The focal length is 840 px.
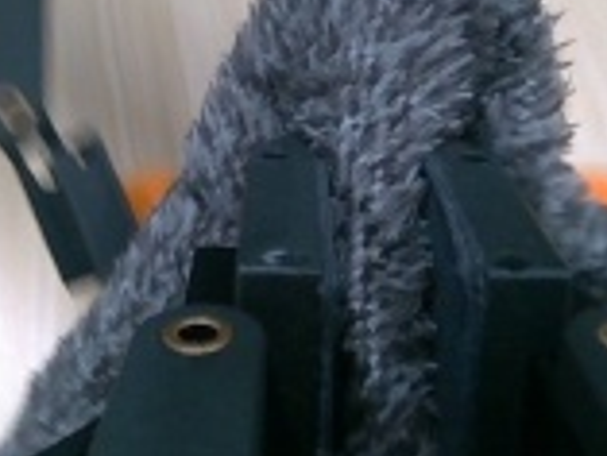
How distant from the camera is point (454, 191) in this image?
0.086 metres

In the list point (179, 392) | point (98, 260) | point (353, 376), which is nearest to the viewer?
point (179, 392)

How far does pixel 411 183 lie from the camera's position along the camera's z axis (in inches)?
3.64

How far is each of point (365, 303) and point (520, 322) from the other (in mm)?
21

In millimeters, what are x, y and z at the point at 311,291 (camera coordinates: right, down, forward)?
(1, 5, 73)

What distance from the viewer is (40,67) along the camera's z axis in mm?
123

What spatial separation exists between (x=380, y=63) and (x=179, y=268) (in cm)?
3.2

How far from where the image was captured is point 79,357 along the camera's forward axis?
3.90 inches

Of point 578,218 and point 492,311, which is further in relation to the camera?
point 578,218

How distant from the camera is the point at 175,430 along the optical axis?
0.194 feet

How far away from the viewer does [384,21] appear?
3.55 inches

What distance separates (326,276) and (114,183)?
0.213 ft

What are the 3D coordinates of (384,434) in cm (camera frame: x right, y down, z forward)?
(0.8, 2.1, 8.9)

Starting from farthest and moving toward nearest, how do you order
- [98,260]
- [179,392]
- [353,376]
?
[98,260] → [353,376] → [179,392]

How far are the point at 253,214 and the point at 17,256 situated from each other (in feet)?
0.623

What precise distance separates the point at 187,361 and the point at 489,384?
0.089 ft

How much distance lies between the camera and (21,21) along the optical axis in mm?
122

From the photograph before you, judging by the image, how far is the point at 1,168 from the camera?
26.6 centimetres

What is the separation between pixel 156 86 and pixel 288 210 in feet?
0.726

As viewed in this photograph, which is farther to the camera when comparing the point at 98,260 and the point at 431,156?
the point at 98,260

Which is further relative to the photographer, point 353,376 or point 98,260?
point 98,260

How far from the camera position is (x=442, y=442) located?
87 millimetres

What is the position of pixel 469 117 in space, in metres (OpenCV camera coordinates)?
(0.019, -0.013, 0.096)
